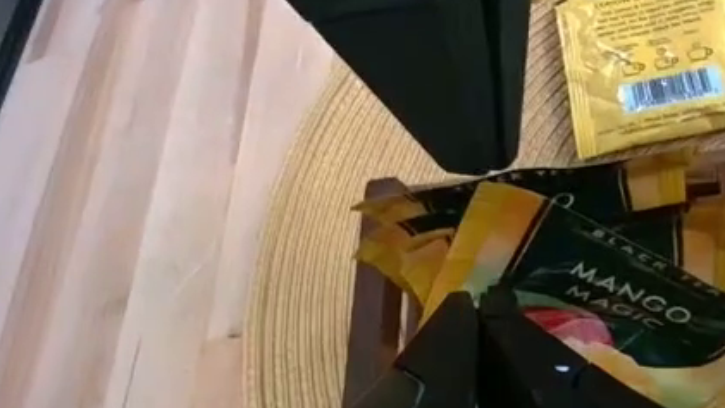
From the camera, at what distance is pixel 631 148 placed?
18.1 centimetres

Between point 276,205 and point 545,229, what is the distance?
150 mm

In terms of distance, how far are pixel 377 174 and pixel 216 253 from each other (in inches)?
3.06

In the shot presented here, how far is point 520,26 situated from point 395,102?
0.03 metres

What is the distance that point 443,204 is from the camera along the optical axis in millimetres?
122

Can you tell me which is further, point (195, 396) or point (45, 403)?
point (45, 403)

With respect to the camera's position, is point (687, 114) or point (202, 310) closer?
point (687, 114)

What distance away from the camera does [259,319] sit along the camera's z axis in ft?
0.72

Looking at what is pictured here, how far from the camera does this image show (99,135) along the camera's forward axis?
31.5cm

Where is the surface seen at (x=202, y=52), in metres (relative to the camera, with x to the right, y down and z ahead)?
(-0.082, -0.079, 0.308)

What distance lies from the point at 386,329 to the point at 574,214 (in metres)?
0.05

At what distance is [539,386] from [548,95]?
0.16 m

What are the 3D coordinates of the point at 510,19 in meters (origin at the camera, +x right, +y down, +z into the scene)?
(0.024, -0.030, 0.090)

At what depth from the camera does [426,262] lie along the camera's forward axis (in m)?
0.12

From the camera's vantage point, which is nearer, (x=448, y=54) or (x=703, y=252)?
(x=448, y=54)

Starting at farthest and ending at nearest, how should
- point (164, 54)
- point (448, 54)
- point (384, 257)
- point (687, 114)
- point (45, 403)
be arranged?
1. point (164, 54)
2. point (45, 403)
3. point (687, 114)
4. point (384, 257)
5. point (448, 54)

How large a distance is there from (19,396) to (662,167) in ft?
0.90

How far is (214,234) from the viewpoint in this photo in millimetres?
249

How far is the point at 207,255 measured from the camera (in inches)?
9.67

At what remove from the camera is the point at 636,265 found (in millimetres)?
99

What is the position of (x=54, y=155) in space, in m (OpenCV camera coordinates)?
(-0.165, -0.026, 0.325)

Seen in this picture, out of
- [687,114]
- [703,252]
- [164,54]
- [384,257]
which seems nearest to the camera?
[703,252]

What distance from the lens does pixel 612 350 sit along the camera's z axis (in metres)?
0.10
